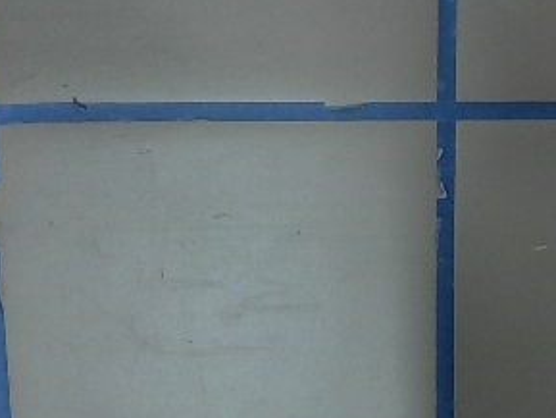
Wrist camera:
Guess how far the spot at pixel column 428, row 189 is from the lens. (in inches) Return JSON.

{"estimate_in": 18.4}

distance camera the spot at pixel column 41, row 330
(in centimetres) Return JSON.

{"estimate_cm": 50.2}

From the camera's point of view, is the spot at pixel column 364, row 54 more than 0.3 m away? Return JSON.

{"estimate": true}

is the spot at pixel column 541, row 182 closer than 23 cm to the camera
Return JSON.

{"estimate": false}

